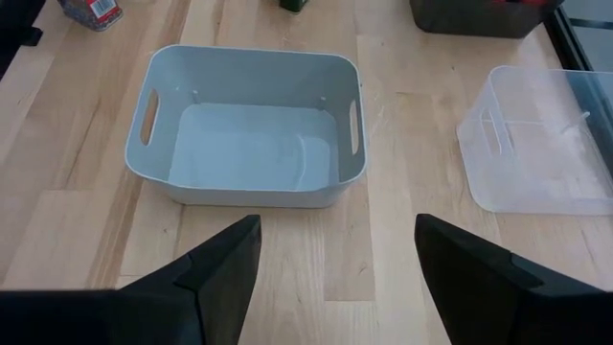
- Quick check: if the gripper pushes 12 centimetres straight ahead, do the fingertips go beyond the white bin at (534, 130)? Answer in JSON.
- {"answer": false}
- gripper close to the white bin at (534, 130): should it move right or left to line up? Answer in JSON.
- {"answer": "right"}
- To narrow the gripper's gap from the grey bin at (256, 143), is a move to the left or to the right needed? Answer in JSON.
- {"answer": "left"}
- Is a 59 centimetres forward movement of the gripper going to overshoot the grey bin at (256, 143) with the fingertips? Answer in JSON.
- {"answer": true}
